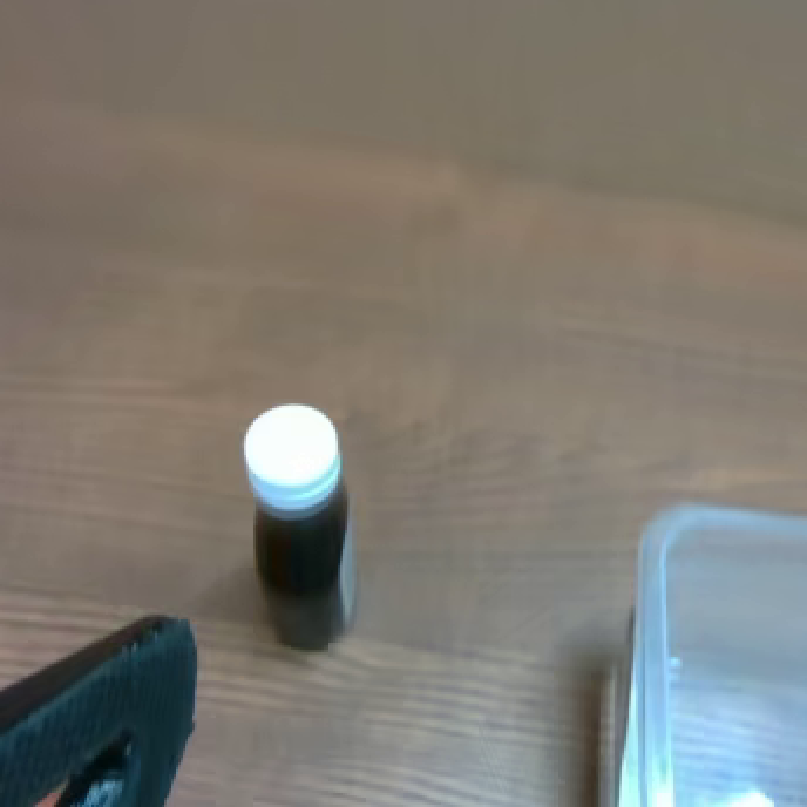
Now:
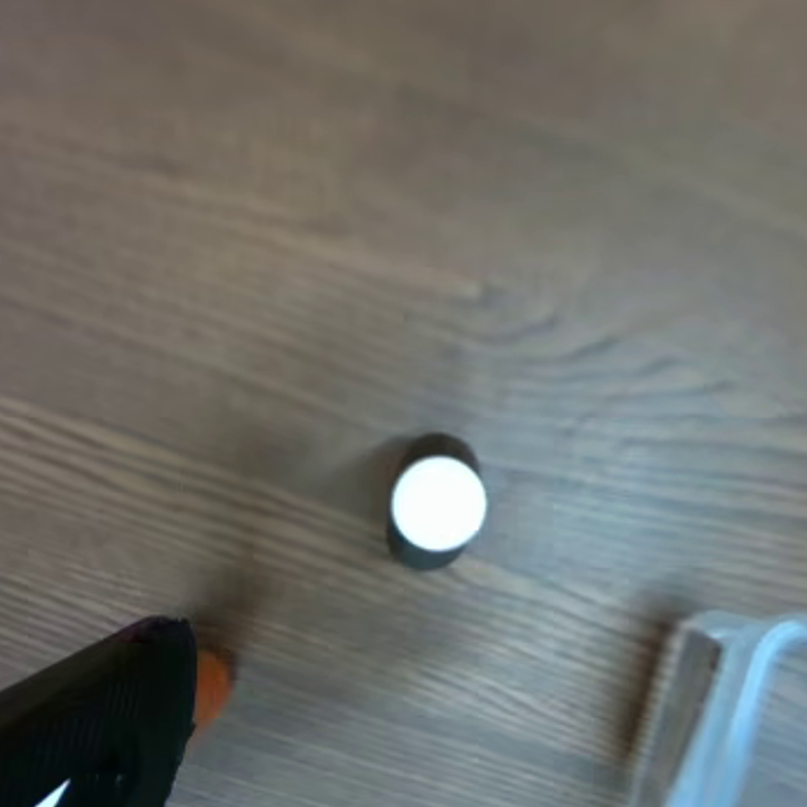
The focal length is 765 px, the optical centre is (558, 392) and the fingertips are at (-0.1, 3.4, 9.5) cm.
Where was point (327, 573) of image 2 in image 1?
[209, 685]
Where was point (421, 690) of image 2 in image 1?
[331, 799]
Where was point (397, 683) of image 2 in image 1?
[300, 795]
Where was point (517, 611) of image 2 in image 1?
[430, 687]
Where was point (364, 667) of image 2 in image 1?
[258, 783]
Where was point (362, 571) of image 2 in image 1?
[250, 676]
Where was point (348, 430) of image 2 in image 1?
[227, 545]
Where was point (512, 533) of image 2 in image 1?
[410, 610]
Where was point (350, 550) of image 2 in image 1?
[235, 657]
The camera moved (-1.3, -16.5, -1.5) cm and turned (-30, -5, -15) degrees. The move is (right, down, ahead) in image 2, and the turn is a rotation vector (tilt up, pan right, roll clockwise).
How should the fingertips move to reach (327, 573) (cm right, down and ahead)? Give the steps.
Match in image 1: (209, 685)
Lens distortion: small
With the camera's turn undone = (209, 685) rotated by (30, 5, 15) degrees = (287, 186)
Disparity in y = 186 - 573 = -387 px
Pixels from centre = 186 - 392 = -206 px
Depth = (focal length * move down - pixels from centre * move ahead) / disparity = (765 * (-16.5) - (-206) * (-1.5)) / (-387) = (-12622.5 - 309) / (-387) = -12931.5 / (-387) = 33.4 cm
Right of the camera = (x - centre x) * depth / focal length = (327 - 558) * 33.4 / 765 = -10.1 cm
Down from the camera = (y - centre y) * depth / focal length = (573 - 392) * 33.4 / 765 = 7.9 cm
From the fingertips = (right, down, depth) - fingertips = (-10.1, 7.9, 33.4) - (-0.1, 3.4, 9.5) = (-10.0, 4.5, 23.9) cm
Between the fingers? no
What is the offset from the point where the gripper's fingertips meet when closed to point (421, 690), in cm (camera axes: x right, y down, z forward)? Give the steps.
Match in image 1: (331, 799)
Lens distortion: small
With the camera's turn undone = (331, 799) rotated by (30, 5, 15) degrees = (385, 312)
Disparity in y = 312 - 690 = -378 px
Pixels from centre = 312 - 392 = -80 px
Depth = (focal length * move down - pixels from centre * move ahead) / disparity = (765 * (-16.5) - (-80) * (-1.5)) / (-378) = (-12622.5 - 120) / (-378) = -12742.5 / (-378) = 33.7 cm
Right of the camera = (x - centre x) * depth / focal length = (421 - 558) * 33.7 / 765 = -6.0 cm
Down from the camera = (y - centre y) * depth / focal length = (690 - 392) * 33.7 / 765 = 13.1 cm
From the fingertips = (right, down, depth) - fingertips = (-6.0, 13.1, 33.7) - (-0.1, 3.4, 9.5) = (-5.9, 9.7, 24.2) cm
Between the fingers? no
